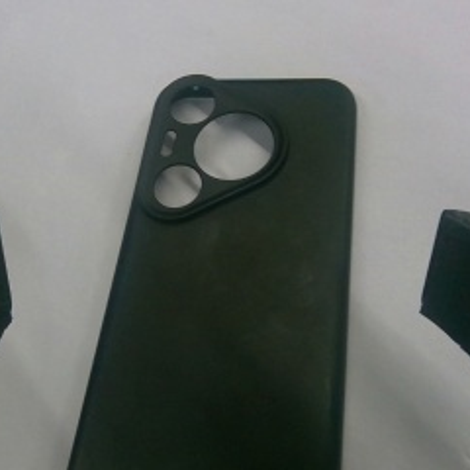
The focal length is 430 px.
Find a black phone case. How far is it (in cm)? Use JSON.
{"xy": [216, 384], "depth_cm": 12.6}
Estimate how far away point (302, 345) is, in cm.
12.5
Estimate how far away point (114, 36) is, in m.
0.21
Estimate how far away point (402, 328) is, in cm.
13.0
